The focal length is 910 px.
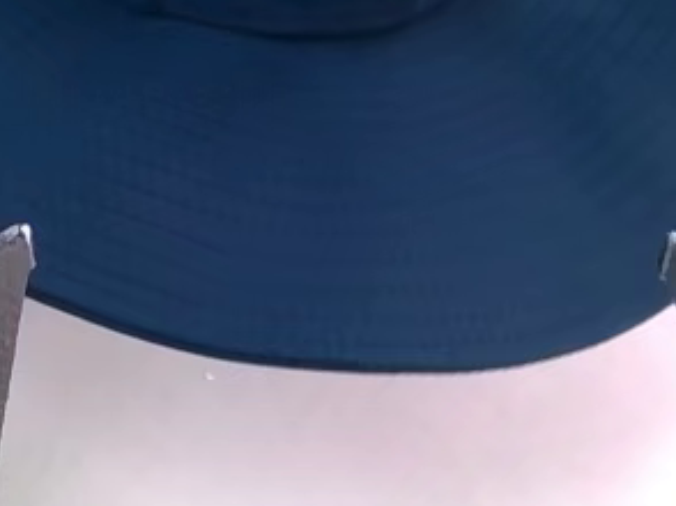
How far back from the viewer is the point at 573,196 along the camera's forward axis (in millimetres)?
170

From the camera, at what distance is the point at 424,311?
0.144 meters

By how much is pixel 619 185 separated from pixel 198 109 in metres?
0.078

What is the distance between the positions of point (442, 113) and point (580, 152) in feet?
0.086

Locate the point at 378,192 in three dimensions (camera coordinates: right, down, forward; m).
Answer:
(0.007, -0.011, 0.163)

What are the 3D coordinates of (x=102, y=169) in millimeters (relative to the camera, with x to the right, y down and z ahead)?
(-40, -14, 150)

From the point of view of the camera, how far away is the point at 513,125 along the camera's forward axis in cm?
17.9

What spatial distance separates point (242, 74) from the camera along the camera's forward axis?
17.1 centimetres

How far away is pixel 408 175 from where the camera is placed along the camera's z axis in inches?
6.54

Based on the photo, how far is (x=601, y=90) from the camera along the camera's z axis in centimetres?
18.4

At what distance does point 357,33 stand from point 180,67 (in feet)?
0.118

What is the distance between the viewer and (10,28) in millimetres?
165

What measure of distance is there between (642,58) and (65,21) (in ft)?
0.376

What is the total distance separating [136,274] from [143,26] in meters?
0.065

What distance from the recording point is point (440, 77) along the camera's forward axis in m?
0.182

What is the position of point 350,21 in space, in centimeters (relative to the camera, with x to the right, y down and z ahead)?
(0.2, -4.6, 17.8)

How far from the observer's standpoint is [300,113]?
16.9 cm
